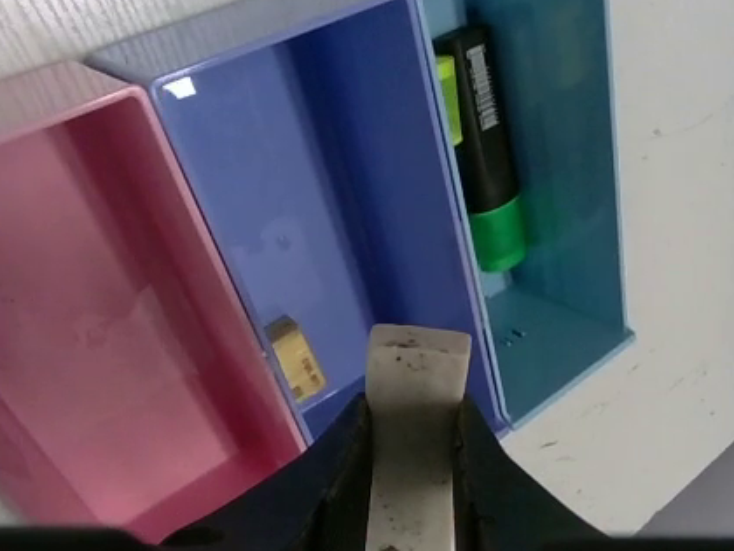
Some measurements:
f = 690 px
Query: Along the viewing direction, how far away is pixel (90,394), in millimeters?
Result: It's about 248 millimetres away.
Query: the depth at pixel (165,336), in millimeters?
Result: About 255 millimetres.
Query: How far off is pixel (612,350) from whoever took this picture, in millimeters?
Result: About 283 millimetres from the camera.
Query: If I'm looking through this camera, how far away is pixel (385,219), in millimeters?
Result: It's 261 millimetres away.
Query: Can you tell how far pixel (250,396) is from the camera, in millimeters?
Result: Around 249 millimetres.
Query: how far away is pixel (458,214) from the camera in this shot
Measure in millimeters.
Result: That's 220 millimetres.
